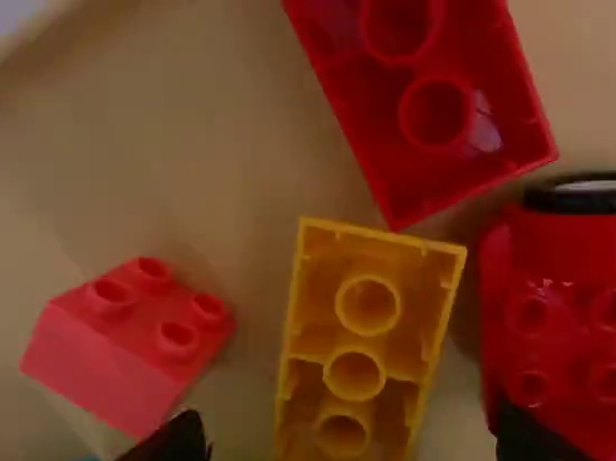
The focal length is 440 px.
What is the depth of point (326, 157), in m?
0.100
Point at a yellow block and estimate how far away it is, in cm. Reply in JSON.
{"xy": [369, 308], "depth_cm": 9.1}
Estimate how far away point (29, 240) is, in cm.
11.6
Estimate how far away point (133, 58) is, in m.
0.098
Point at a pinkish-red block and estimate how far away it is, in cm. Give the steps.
Pixel: (129, 341)
Opposite edges: (82, 407), (171, 269)
Size in pixels = √((171 − 82)² + (407 − 269)²) = 164 px
True size ≈ 3.6 cm
Depth = focal length × true size / size in pixels = 440 × 3.6 / 164 = 9.7 cm
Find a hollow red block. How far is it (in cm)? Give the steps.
Pixel: (436, 106)
Opposite edges: (336, 117), (517, 35)
Size in pixels = √((517 − 336)² + (117 − 35)²) = 199 px
True size ≈ 3.3 cm
Depth = focal length × true size / size in pixels = 440 × 3.3 / 199 = 7.3 cm
